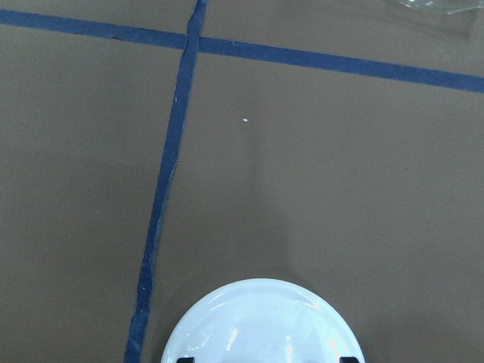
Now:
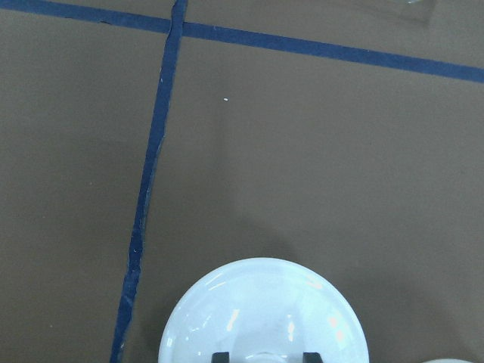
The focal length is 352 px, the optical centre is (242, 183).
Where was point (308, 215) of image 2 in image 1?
[338, 249]
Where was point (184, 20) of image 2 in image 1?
[201, 35]
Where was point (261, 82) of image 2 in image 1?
[284, 100]
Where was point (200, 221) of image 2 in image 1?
[217, 254]
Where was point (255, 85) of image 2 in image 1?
[278, 105]
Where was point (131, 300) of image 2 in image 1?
[139, 345]
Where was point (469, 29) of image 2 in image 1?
out of view
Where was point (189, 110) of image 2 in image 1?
[205, 131]
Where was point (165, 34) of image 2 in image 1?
[181, 50]
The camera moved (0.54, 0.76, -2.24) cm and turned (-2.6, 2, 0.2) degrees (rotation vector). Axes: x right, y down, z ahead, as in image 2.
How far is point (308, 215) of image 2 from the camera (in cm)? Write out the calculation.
Match in image 1: (338, 249)
Lens distortion: small
Without the rotation = (338, 249) rotated by (2.6, -2, -0.2) degrees = (324, 232)
Disparity in y = 232 − 215 = 17 px
Pixels from centre = 232 − 183 = 49 px
Depth = (focal length × move down − pixels from centre × move ahead) / disparity = (352 × 0.76 − 49 × (-2.24)) / 17 = (267.52 − (-109.76)) / 17 = 377.28 / 17 = 22.2 cm
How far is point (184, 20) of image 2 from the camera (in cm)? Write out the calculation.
Match in image 1: (201, 35)
Lens distortion: small
Without the rotation = (201, 35) rotated by (2.6, -2, -0.2) degrees = (187, 15)
Disparity in y = 15 − 20 = -5 px, too small to triangulate
Depth by eye ≈ 23.4 cm
